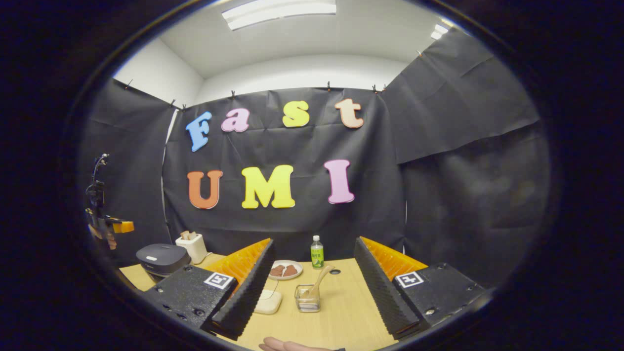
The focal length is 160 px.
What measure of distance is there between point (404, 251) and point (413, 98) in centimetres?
119.8

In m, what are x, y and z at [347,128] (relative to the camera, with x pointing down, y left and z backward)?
(-0.393, -0.258, -1.080)

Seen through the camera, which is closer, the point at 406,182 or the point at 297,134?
the point at 406,182

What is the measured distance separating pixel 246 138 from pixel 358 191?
34.86 inches

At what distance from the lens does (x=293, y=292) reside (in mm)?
463

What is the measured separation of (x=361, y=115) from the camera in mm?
1109

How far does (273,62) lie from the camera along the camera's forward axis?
5.266ft

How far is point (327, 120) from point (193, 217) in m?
1.294

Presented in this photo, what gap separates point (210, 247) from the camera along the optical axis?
0.838m

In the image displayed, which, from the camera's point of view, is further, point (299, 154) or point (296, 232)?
point (299, 154)

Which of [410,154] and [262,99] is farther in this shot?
[262,99]

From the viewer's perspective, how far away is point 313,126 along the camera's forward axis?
1.097 meters

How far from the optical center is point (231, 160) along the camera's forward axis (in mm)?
1010

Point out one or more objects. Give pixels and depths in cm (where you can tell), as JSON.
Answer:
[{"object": "wooden spoon", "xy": [319, 281], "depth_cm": 41.8}, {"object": "wire chopstick holder", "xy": [308, 302]}]

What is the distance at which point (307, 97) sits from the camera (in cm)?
115.5

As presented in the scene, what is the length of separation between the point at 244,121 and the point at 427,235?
1.537m

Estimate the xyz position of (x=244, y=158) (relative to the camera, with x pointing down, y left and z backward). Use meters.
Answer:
(-0.139, 0.474, -1.027)

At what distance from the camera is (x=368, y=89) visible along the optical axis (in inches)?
51.46
